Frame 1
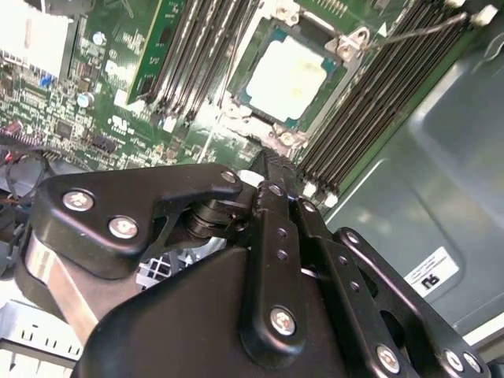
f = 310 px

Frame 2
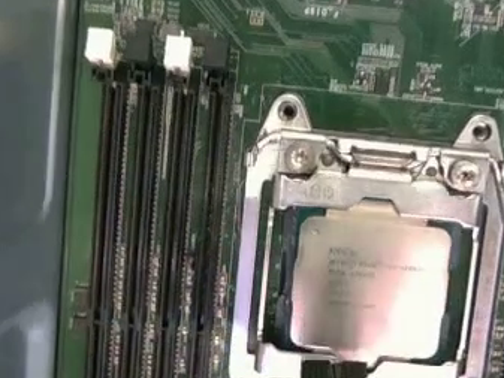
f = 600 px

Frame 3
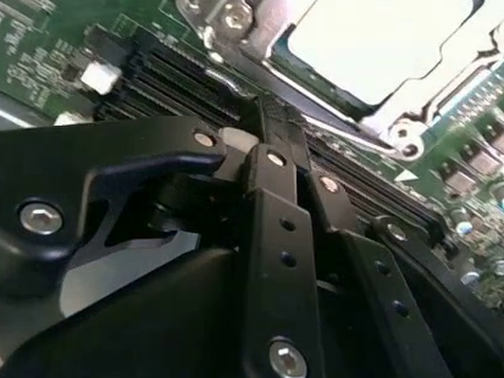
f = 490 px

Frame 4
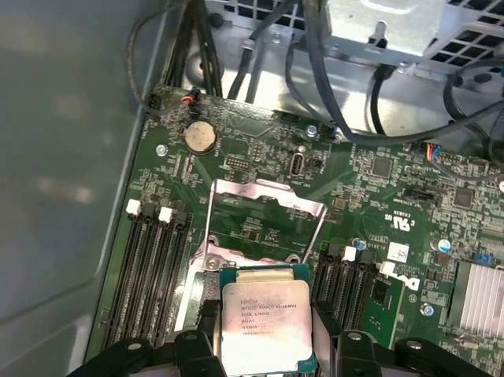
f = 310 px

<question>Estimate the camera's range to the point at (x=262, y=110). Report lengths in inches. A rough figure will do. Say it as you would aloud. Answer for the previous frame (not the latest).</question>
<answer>Six inches</answer>
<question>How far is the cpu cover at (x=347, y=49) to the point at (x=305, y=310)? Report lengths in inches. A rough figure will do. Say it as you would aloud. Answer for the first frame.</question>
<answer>Seven inches</answer>
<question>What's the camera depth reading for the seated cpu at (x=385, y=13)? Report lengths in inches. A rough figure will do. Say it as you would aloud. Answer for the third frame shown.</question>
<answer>Five inches</answer>
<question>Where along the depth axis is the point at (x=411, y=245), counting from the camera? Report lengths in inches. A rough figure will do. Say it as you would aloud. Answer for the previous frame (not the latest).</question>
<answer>Five inches</answer>
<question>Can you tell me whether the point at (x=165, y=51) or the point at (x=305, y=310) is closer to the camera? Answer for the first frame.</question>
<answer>The point at (x=305, y=310)</answer>
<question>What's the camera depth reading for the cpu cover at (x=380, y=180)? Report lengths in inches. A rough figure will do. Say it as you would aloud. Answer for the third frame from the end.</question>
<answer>Six inches</answer>
